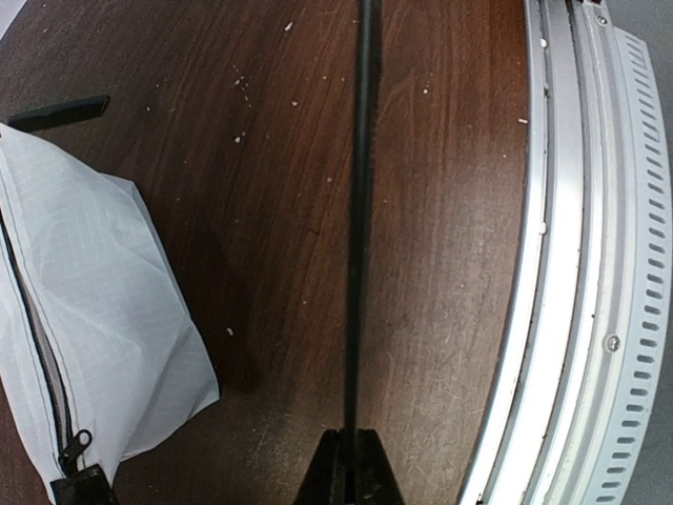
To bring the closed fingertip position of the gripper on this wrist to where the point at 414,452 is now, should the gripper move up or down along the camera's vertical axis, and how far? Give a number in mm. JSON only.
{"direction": "down", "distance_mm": 55}

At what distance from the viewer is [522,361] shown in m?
0.183

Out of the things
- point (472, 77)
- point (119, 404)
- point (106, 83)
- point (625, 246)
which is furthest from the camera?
point (106, 83)

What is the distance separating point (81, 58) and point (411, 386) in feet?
1.359

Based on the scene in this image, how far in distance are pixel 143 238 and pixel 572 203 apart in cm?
25.3

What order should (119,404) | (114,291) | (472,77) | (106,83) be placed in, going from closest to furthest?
(119,404), (114,291), (472,77), (106,83)

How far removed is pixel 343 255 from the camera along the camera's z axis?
19.9cm

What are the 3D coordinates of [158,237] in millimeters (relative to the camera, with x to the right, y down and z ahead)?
(-115, -16, 197)

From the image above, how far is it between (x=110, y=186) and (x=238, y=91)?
11.4 centimetres

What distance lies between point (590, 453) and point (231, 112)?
1.079 feet

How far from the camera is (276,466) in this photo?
0.605ft

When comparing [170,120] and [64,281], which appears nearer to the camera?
[64,281]

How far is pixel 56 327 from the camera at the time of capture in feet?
0.393

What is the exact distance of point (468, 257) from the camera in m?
0.194

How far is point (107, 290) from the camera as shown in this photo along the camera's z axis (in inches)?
5.36

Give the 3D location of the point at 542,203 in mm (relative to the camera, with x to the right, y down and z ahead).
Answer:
(122, -37, 195)

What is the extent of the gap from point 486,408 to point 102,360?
0.197 metres

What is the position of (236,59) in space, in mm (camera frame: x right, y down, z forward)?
(-81, -152, 226)

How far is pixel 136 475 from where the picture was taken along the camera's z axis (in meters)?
0.188

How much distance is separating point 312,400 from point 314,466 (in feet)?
0.395

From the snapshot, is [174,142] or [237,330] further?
[174,142]

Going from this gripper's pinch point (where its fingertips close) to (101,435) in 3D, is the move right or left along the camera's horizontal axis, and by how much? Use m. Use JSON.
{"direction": "left", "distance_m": 0.097}

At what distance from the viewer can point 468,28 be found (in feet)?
0.713

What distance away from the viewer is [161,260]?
16.5 cm

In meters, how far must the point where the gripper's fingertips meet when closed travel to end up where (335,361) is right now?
0.098

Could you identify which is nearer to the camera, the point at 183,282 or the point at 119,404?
the point at 119,404

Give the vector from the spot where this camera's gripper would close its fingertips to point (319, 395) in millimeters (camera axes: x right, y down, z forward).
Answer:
(-16, 21, 96)
